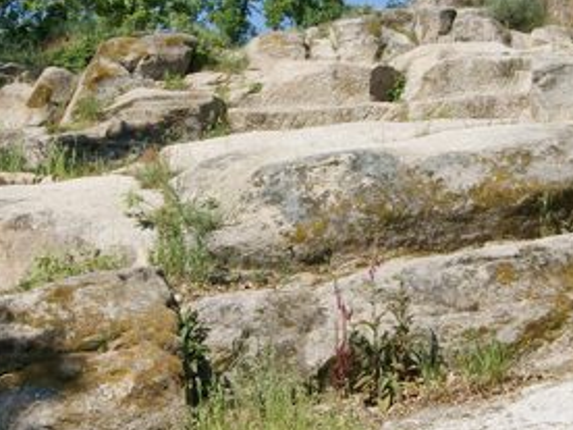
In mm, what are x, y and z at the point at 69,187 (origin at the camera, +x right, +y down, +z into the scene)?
(-1787, -224, 9380)

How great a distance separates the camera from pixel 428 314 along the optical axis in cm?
707

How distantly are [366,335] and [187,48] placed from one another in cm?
1172

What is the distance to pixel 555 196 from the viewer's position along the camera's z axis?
7.98 m

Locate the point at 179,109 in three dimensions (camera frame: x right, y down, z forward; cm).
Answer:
(-132, -131, 1404)

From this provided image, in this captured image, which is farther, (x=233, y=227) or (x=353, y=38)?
(x=353, y=38)

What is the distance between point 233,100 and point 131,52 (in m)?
2.74

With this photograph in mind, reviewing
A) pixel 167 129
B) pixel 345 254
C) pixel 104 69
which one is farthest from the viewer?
pixel 104 69

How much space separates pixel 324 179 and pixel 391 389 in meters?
1.83

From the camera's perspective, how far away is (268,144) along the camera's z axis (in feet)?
31.7

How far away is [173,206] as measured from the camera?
8301mm

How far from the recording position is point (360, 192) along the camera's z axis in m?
7.91

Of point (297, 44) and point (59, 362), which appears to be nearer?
point (59, 362)

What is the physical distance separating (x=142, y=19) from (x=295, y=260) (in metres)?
21.0

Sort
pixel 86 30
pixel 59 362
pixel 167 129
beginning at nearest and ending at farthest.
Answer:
pixel 59 362 → pixel 167 129 → pixel 86 30

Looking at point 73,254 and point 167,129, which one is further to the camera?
point 167,129

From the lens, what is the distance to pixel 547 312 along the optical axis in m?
7.01

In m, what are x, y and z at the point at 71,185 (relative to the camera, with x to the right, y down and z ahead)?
(-1.79, -0.24, 9.48)

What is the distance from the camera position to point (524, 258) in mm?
7256

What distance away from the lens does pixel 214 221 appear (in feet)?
26.5

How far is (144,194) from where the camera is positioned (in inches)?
359

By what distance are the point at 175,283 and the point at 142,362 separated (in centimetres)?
159

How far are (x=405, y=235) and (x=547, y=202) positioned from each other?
1045mm
